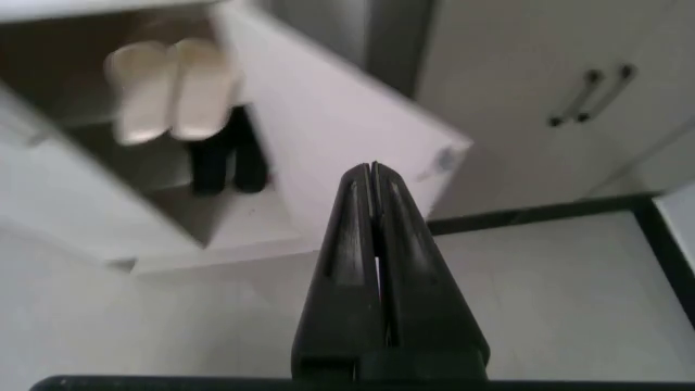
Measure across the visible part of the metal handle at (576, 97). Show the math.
Real span ≈ 11.7 cm
Opposite edges: (554, 126), (599, 70)
Span in pixels = √((599 − 554)² + (126 − 70)²) = 72 px
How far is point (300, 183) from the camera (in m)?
0.618
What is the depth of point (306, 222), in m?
0.808
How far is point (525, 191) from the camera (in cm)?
87.2
